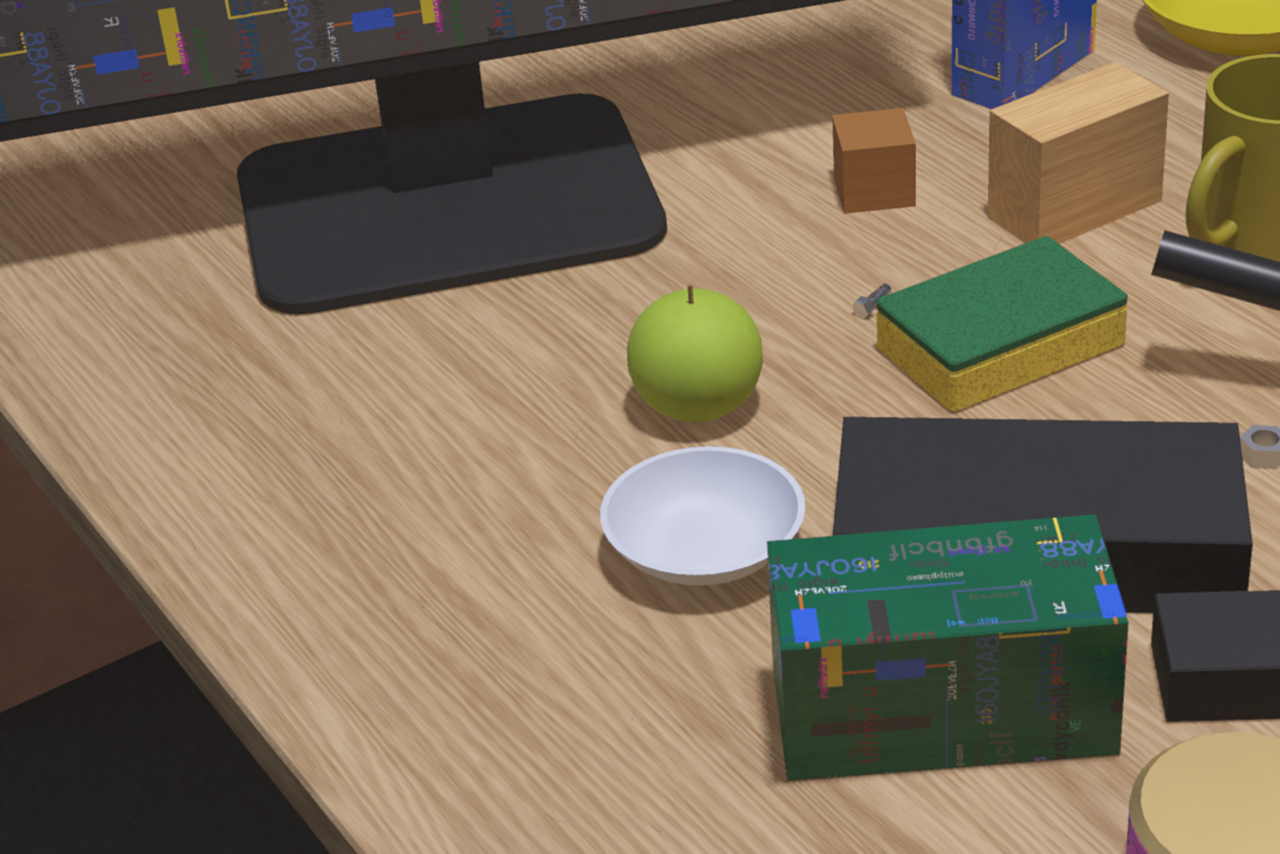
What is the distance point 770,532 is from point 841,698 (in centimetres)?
15.5

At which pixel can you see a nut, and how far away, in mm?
(1261, 446), 1118 mm

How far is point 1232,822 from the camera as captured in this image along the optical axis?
901mm

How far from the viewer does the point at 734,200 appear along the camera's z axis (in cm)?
134.1

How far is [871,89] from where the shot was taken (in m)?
1.429

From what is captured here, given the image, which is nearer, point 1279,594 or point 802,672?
point 802,672

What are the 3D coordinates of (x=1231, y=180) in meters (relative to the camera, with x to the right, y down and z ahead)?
(0.295, -0.123, 1.230)

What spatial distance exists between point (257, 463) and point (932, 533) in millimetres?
355

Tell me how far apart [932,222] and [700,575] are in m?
0.334

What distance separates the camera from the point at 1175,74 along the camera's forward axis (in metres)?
1.418

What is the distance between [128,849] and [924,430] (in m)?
0.950

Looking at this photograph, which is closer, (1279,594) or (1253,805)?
(1253,805)

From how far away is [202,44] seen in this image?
126.6 cm

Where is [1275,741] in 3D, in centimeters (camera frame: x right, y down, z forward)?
(24.0, 11.9, 93.3)

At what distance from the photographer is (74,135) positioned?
145.1cm

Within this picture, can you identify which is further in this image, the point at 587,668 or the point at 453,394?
the point at 453,394

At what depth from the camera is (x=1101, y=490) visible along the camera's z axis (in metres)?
1.053

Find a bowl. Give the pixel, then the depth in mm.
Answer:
(701, 514), 1117 mm

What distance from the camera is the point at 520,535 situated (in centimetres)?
112.0
